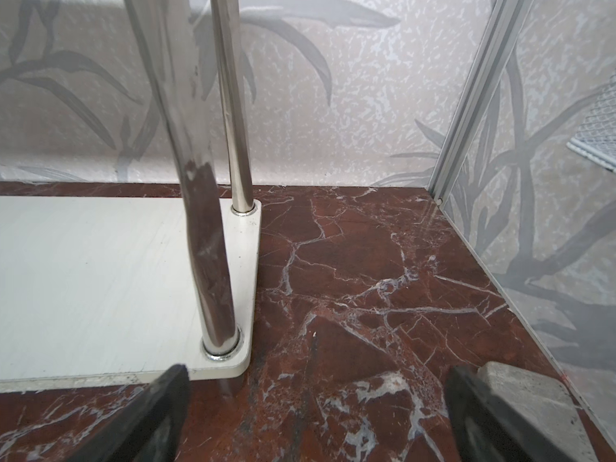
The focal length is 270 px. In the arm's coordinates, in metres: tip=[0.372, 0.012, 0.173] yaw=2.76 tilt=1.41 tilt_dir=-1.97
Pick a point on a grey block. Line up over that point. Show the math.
Grey block: at (523, 393)
Spot straight below the gripper: below the image
Gap right in the image ≈ 0.185 m
Gap up in the image ≈ 0.061 m
Image right, in the arm's axes = (cos(yaw), sin(yaw)) = (cos(2.76), sin(2.76)) = (-0.928, 0.372)
Image up, in the arm's axes = (-sin(yaw), cos(yaw)) = (-0.372, -0.928)
Move = gap right × image right + gap up × image up = 0.185 × (-0.928, 0.372) + 0.061 × (-0.372, -0.928) = (-0.194, 0.012) m
New position = tip + move = (0.372, 0.012) + (-0.194, 0.012) = (0.178, 0.024) m
Length of the move = √((-0.194)² + 0.012²) = 0.194 m
Lined up before moving (within 0.02 m)? 0.194 ≥ 0.02, so no
